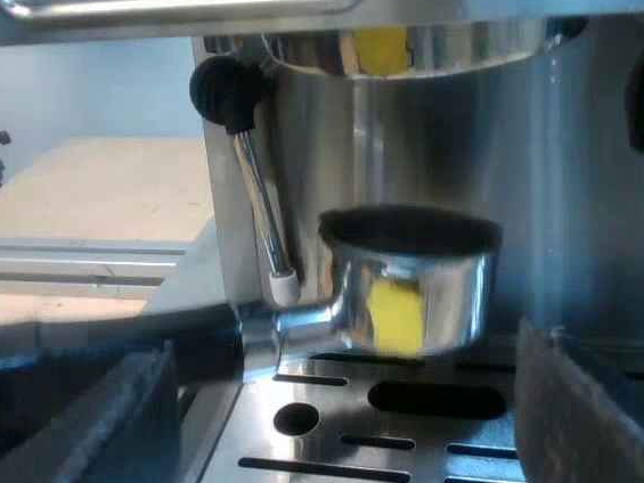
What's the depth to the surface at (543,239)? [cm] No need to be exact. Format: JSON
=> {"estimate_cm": 29}
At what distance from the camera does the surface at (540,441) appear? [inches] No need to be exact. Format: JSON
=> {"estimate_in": 4}
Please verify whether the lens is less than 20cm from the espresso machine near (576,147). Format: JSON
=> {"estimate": false}
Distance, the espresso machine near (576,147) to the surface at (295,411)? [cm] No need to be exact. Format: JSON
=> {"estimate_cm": 16}
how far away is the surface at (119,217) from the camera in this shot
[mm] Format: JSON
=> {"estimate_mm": 596}
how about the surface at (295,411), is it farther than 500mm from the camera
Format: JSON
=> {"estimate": false}
